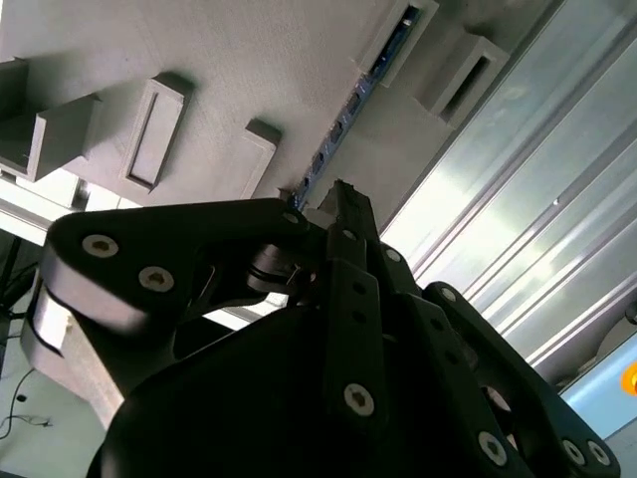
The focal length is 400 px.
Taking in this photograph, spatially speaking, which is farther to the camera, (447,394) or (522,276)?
(522,276)

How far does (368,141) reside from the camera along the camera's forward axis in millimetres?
201

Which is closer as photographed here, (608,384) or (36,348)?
(36,348)

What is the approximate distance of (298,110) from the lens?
0.632 feet

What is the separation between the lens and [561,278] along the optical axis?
0.805 ft

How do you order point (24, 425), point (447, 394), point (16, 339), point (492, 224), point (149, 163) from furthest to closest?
point (24, 425), point (16, 339), point (492, 224), point (149, 163), point (447, 394)

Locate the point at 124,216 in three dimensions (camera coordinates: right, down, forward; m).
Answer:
(-0.042, -0.004, 0.086)

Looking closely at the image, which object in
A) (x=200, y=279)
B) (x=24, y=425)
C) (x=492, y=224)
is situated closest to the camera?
(x=200, y=279)

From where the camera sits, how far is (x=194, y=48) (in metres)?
0.18

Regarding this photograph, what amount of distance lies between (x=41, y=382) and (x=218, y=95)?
1694 millimetres

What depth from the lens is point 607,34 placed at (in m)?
0.18

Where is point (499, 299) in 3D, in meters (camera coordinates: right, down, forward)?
(0.118, 0.041, 0.256)

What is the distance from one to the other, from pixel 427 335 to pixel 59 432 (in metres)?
1.99

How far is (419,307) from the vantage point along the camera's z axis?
10.0 cm

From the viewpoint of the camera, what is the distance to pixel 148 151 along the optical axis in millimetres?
195

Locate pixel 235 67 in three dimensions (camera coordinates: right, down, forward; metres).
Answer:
(-0.038, -0.078, 0.182)

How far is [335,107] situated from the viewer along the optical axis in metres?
0.19

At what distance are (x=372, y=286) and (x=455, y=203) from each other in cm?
14.1

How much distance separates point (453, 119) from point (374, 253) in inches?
3.13

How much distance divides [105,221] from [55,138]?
12.2cm

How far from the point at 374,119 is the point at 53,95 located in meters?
0.16

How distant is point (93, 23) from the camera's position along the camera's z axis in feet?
0.57

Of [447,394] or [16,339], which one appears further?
[16,339]
